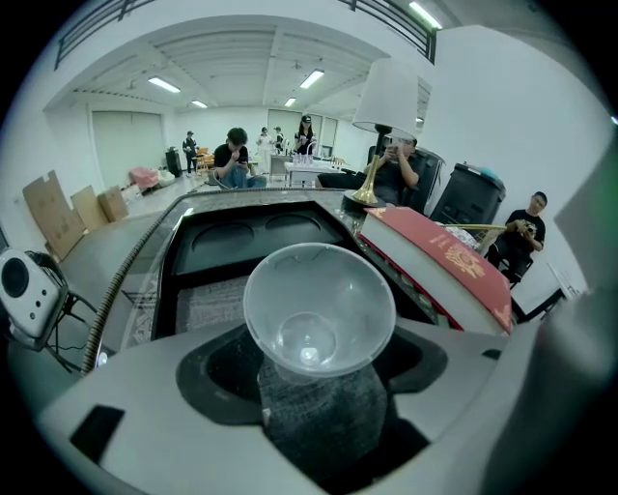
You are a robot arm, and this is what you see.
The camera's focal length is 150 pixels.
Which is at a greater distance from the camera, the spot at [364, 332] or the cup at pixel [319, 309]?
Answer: The cup at pixel [319, 309]
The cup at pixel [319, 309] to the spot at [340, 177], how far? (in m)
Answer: 1.230 m
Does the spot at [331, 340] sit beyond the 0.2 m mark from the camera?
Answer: Nope
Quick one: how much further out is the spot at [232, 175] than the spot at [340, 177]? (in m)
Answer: 0.360 m
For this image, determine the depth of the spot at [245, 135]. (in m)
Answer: 1.368 m
